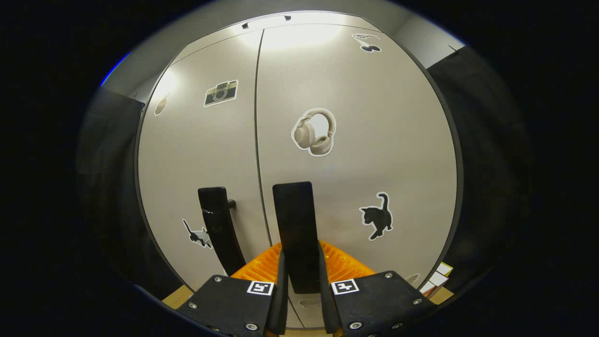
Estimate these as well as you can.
Estimate the true distance between the pale shoe cabinet at pixel (327, 82) and pixel (294, 277). About 24.2 cm
Say the depth of the pale shoe cabinet at pixel (327, 82). About 15.7 cm
I need to know if pixel (348, 117) is closer than 7 cm to the camera. Answer yes or no. No
Out of pixel (242, 61) and pixel (431, 177), which one is the farther away? Pixel (242, 61)
